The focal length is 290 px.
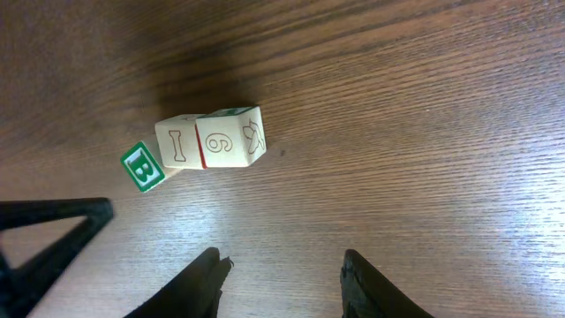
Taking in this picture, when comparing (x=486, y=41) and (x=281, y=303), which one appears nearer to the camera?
(x=486, y=41)

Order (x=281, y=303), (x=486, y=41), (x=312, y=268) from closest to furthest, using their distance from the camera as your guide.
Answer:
1. (x=486, y=41)
2. (x=312, y=268)
3. (x=281, y=303)

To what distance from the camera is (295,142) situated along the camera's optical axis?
0.600 feet

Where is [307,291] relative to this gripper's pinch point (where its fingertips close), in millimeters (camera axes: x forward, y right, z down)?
(128, 22, 69)

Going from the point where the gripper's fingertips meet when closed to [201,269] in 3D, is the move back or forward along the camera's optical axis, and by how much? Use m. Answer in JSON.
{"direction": "back", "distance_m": 0.019}

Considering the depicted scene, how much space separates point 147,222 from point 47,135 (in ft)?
0.414

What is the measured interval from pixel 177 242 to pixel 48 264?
9.8 centimetres

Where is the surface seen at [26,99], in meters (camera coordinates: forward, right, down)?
(0.258, -0.230, -0.053)

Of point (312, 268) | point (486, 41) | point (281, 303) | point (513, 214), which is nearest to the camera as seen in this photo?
point (486, 41)

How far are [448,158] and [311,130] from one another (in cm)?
7.7

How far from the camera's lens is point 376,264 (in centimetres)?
19.3

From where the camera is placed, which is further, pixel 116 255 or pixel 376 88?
pixel 116 255

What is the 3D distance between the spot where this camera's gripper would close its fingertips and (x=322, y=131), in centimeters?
9.8

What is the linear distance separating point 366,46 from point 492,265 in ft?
0.479

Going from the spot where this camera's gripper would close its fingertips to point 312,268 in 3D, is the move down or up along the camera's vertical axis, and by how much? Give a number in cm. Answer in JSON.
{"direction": "down", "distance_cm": 4.8}

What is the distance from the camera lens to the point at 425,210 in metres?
0.169

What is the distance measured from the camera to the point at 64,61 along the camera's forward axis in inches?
8.91

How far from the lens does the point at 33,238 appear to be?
34.1 centimetres

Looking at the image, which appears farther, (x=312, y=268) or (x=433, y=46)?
(x=312, y=268)

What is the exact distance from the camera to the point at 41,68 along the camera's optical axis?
23.8 cm

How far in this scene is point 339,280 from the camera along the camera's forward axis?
0.684 ft

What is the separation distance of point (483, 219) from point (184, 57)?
0.206 meters

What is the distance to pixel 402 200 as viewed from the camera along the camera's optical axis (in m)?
0.172

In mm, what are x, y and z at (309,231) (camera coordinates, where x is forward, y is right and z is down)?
(203, 21, 52)

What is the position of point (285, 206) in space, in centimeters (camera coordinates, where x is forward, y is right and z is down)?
(20.2, 0.4, 3.4)

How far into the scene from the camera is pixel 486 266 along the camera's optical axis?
16.8cm

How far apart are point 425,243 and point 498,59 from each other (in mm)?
109
